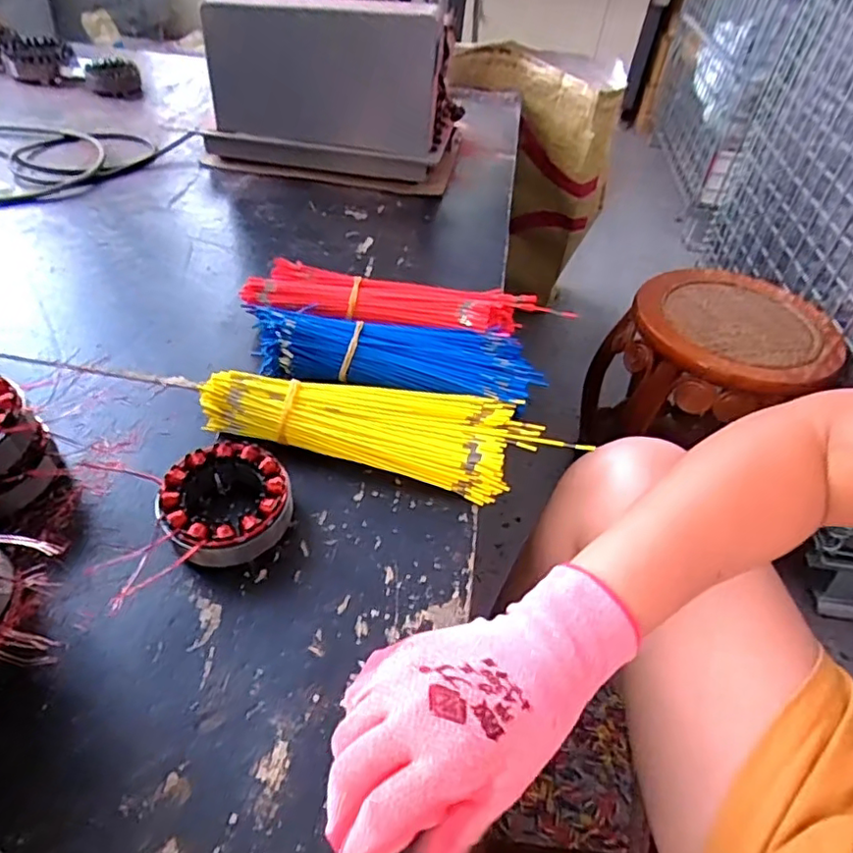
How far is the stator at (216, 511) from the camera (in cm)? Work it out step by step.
Edge pixels: (154, 503), (293, 503)
True size: about 9.8 cm
Size in pixels = 293 - 154 = 139 px
Focal length: about 600 px
Depth = focal length * true size / size in pixels = 600 * 9.8 / 139 = 42.3 cm
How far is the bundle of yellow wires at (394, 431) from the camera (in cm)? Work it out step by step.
Edge pixels: (198, 386), (589, 450)
True size: about 32.1 cm
Size in pixels = sqrt((589 - 198)^2 + (450 - 386)^2) = 396 px
Depth = focal length * true size / size in pixels = 600 * 32.1 / 396 = 48.6 cm
